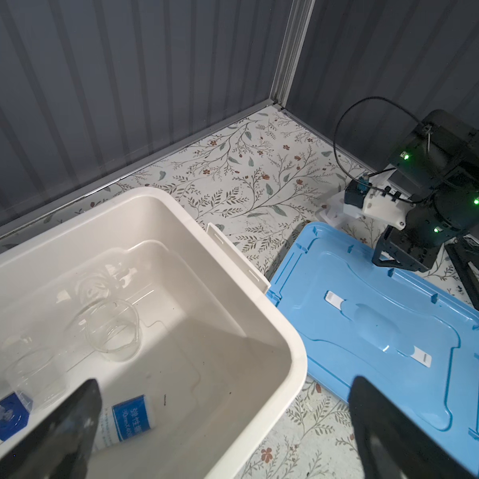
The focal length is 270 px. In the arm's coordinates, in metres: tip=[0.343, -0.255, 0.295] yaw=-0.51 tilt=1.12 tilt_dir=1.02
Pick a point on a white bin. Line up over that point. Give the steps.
White bin: pixel (216, 366)
Going straight down, the gripper lands at: (201, 441)
Offset right in the picture ≈ 0.018 m
Offset up in the picture ≈ 0.076 m
Picture right, in the arm's axes = (cos(yaw), sin(yaw)) = (cos(-0.51), sin(-0.51)) = (0.873, -0.488)
Picture up, in the arm's axes = (-sin(yaw), cos(yaw)) = (0.488, 0.873)
Move = offset right × picture right + offset up × picture up = 0.018 × (0.873, -0.488) + 0.076 × (0.488, 0.873) = (0.053, 0.058) m
New position = tip + move = (0.343, -0.255) + (0.053, 0.058) = (0.396, -0.197) m
Distance to move = √(0.053² + 0.058²) = 0.079 m
Lined up already (within 0.02 m)? 0.079 ≥ 0.02, so no
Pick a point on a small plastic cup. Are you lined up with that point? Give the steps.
Small plastic cup: pixel (113, 328)
Going straight down, the gripper lands at: (201, 441)
Offset right in the picture ≈ -0.125 m
Offset up in the picture ≈ 0.119 m
Picture right, in the arm's axes = (cos(yaw), sin(yaw)) = (cos(-0.51), sin(-0.51)) = (0.873, -0.488)
Picture up, in the arm's axes = (-sin(yaw), cos(yaw)) = (0.488, 0.873)
Move = offset right × picture right + offset up × picture up = -0.125 × (0.873, -0.488) + 0.119 × (0.488, 0.873) = (-0.051, 0.165) m
New position = tip + move = (0.343, -0.255) + (-0.051, 0.165) = (0.292, -0.090) m
Distance to move = √((-0.051)² + 0.165²) = 0.173 m
Lined up (within 0.02 m)? 0.173 ≥ 0.02, so no
